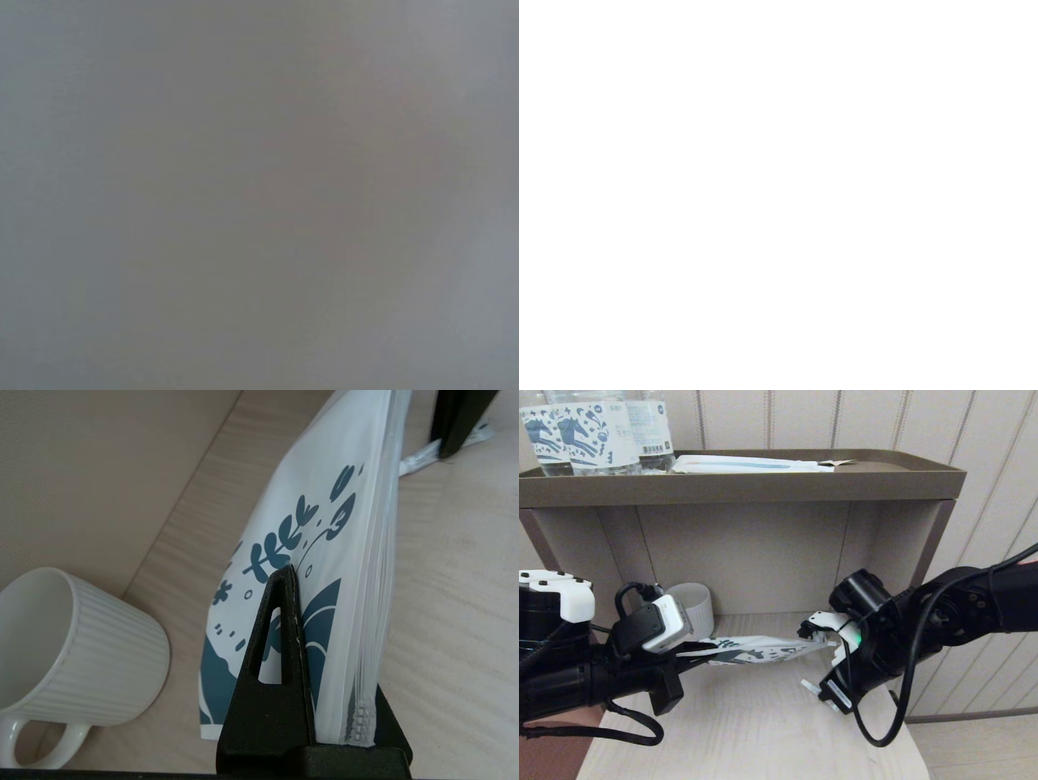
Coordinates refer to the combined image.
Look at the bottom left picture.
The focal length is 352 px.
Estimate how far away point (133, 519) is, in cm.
32.2
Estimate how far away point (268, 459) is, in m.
0.33
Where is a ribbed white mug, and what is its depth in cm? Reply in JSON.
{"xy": [64, 650], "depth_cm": 19.7}
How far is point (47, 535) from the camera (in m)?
0.27
